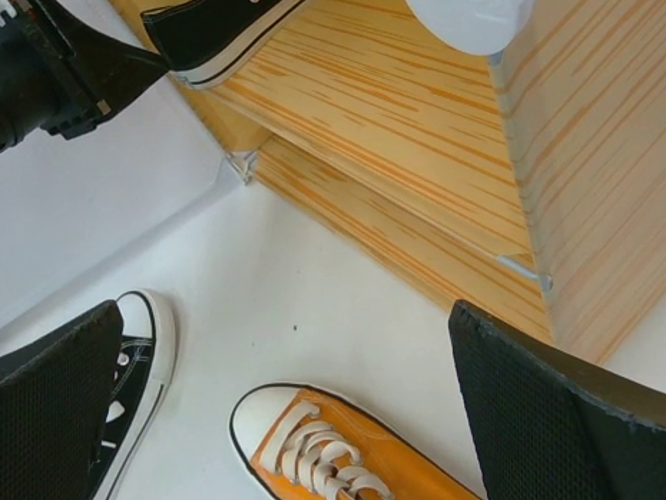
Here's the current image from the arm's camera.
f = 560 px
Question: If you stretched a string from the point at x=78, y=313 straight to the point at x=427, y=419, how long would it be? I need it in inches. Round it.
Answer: My estimate is 16in.

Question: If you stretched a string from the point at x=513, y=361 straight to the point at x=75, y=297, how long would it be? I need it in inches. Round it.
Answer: My estimate is 25in.

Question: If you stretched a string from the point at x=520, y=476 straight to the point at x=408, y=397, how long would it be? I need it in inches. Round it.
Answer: My estimate is 13in.

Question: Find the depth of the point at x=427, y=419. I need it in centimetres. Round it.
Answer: Depth: 41cm.

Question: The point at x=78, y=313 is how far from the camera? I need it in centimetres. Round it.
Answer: It's about 62cm away.

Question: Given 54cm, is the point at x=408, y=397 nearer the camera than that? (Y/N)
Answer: Y

